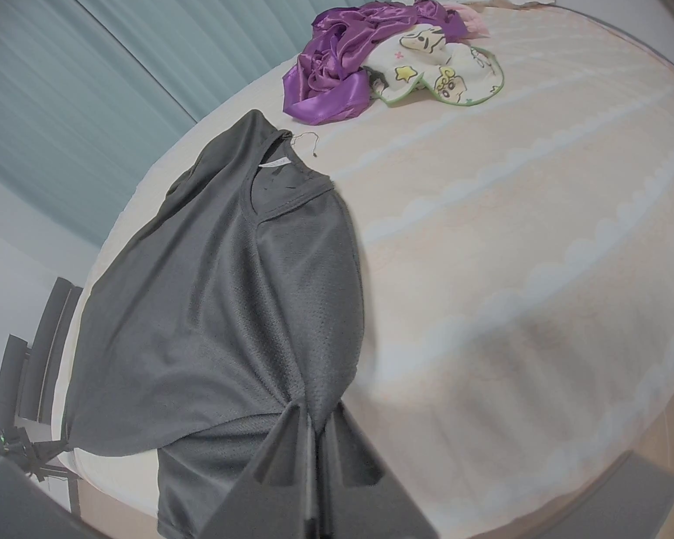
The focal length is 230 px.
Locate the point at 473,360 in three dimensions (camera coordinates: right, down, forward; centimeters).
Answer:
(6.1, 3.9, 8.8)

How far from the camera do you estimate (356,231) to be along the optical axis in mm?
148

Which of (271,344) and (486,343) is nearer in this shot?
(486,343)

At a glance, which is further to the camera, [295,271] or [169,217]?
[169,217]

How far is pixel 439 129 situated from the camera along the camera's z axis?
0.17 m

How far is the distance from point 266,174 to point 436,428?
0.23 m

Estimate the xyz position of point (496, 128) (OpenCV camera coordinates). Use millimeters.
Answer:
(133, -115, 149)

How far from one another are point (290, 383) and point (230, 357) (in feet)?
0.14

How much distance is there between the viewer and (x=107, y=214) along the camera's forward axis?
4.482 feet

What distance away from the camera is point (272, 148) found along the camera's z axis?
0.23m

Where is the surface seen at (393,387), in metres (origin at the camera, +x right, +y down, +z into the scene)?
(0.027, 0.053, 0.095)

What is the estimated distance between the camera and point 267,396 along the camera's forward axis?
0.10 meters

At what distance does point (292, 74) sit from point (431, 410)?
0.41 metres

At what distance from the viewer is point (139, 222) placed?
0.43 meters

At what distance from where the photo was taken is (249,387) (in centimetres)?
10.3

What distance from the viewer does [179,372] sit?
0.12 meters

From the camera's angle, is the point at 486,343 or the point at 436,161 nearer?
the point at 486,343

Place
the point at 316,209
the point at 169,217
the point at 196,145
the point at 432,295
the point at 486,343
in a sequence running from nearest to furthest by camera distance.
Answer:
the point at 486,343, the point at 432,295, the point at 316,209, the point at 169,217, the point at 196,145

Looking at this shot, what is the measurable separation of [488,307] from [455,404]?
0.05m

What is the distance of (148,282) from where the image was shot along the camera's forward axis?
0.667ft

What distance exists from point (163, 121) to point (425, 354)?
1816 mm

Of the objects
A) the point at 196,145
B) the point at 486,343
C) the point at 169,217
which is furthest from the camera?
the point at 196,145
